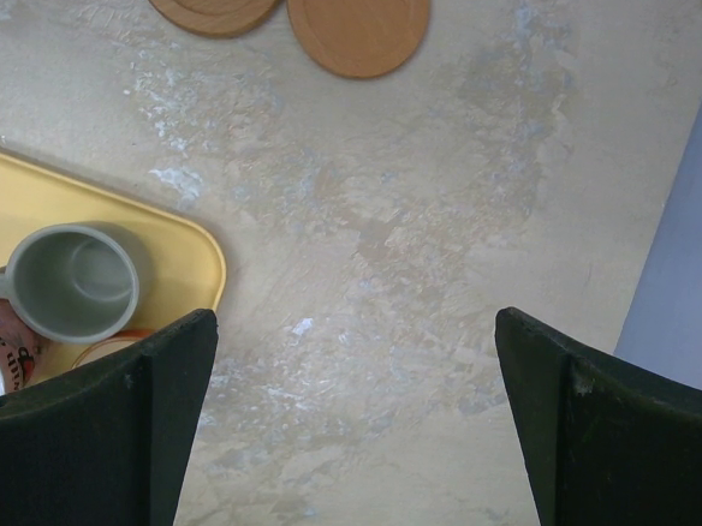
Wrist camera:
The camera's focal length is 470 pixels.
Find the depth of point 398,428. 35.8 cm
Find the depth of point 474,136. 32.5 cm
Find the depth of point 124,512. 9.2 cm
